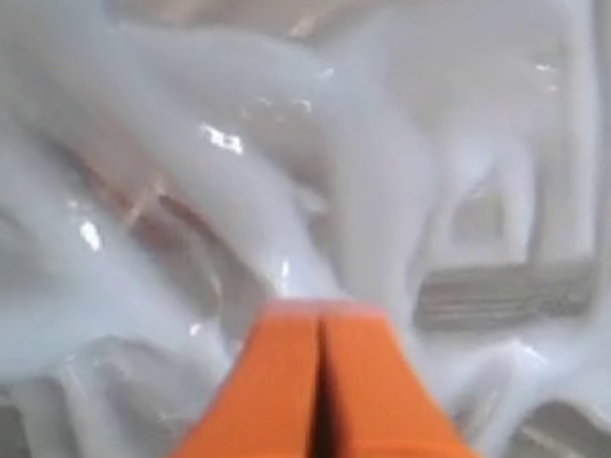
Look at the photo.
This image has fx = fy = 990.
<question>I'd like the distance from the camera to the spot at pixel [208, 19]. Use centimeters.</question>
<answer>13.9 cm</answer>
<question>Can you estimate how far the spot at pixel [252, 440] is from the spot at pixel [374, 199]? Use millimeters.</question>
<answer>73 mm</answer>
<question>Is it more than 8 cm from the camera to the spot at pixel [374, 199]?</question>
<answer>yes</answer>
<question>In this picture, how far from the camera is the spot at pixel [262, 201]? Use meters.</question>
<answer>0.151 m</answer>
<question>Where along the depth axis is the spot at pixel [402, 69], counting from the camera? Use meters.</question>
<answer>0.149 m</answer>
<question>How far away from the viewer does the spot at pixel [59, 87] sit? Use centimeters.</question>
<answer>13.7 cm</answer>
